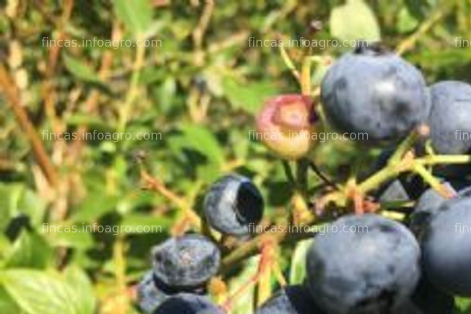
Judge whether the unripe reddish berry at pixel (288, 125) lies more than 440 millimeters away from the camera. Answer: nope
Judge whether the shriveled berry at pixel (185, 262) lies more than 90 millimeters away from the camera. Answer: yep
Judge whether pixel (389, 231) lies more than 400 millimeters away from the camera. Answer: nope
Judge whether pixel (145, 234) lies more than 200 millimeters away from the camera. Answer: yep
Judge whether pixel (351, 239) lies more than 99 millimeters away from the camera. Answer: yep
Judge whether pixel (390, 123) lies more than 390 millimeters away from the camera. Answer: nope
